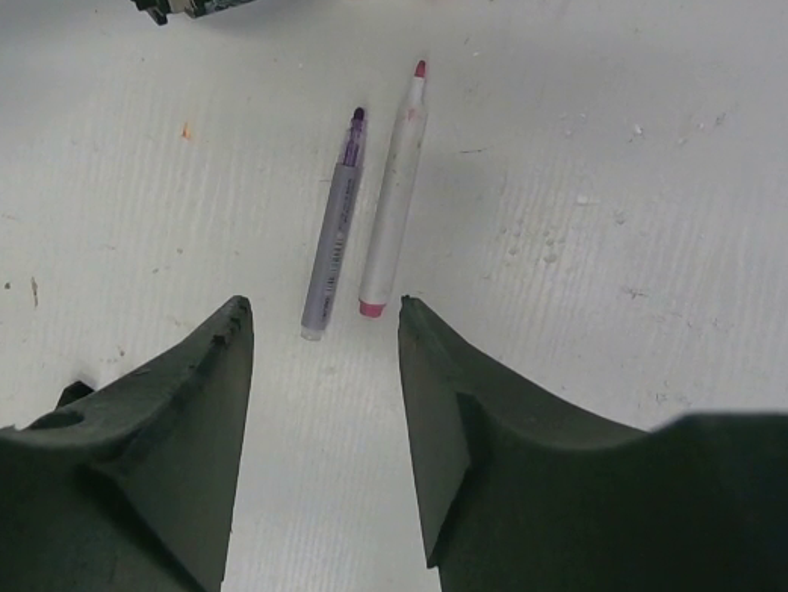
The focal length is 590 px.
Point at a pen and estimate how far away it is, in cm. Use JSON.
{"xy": [341, 200], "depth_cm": 26.4}
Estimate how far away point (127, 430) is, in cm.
6.7
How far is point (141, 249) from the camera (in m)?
0.29
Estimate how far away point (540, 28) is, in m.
0.24
